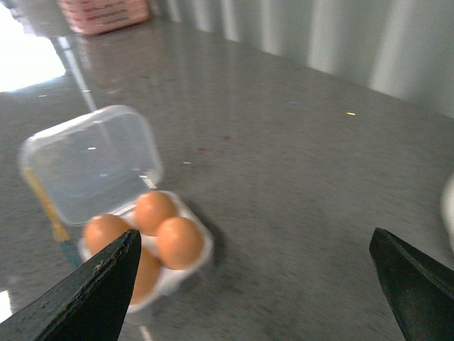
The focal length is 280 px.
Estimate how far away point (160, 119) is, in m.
0.49
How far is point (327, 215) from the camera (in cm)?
30.4
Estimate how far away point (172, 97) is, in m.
0.55
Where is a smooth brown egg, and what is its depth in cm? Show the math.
Position in the image: (180, 239)
Edges: (179, 217), (179, 268)
Span in the image = 268 - 217 = 51 px
Actual span ≈ 4.3 cm
Distance from the camera = focal length × actual span / span in the image = 280 × 4.3 / 51 = 23.6 cm
